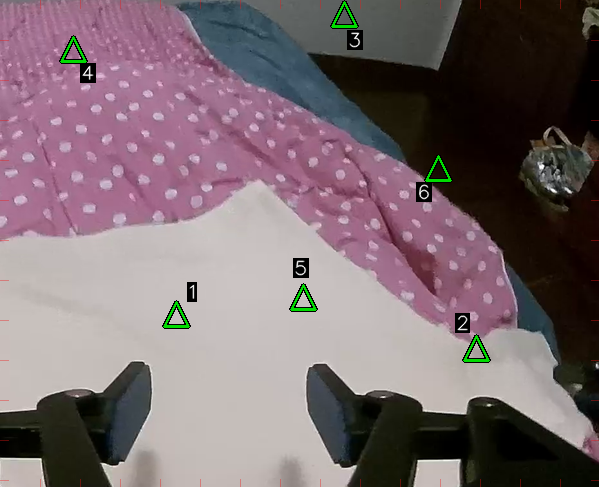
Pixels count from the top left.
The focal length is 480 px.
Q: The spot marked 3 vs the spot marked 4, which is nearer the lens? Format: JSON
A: {"result": "spot marked 4"}
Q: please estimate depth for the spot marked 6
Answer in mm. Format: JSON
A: {"result_mm": 2083}
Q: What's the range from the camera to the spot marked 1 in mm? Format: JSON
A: {"result_mm": 265}
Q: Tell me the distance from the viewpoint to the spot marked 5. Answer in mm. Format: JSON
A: {"result_mm": 290}
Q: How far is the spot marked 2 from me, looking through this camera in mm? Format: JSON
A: {"result_mm": 259}
